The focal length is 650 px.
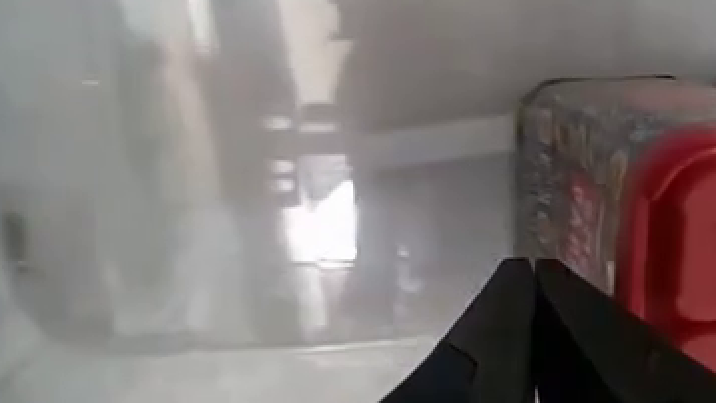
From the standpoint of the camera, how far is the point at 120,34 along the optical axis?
160mm

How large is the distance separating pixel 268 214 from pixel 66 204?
48 mm

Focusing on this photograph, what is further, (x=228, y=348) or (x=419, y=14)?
(x=228, y=348)

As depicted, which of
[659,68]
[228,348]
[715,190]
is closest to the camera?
[715,190]

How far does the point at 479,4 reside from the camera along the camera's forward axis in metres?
0.154

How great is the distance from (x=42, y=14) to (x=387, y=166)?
0.086 metres

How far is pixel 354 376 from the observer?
18.2 cm

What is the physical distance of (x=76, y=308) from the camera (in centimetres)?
17.9

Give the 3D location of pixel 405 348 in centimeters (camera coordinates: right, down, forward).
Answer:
(1.4, 4.0, 17.9)

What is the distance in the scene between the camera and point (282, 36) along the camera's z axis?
0.158 m

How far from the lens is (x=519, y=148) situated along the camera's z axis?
0.161 m

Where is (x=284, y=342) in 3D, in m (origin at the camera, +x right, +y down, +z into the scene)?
(-0.019, 0.037, 0.180)

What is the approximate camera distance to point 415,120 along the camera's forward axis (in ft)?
0.532

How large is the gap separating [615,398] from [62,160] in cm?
14.7

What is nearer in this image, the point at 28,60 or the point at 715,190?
the point at 715,190

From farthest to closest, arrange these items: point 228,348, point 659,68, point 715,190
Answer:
1. point 228,348
2. point 659,68
3. point 715,190

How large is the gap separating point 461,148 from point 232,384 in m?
0.088

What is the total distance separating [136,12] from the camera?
0.159 m

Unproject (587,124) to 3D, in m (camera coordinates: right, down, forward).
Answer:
(0.042, -0.014, 0.112)

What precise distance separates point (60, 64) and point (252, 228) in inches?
2.27

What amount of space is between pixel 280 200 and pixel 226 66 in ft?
0.115

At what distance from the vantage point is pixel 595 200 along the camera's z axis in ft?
0.335

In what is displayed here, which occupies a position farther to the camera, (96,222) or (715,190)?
(96,222)
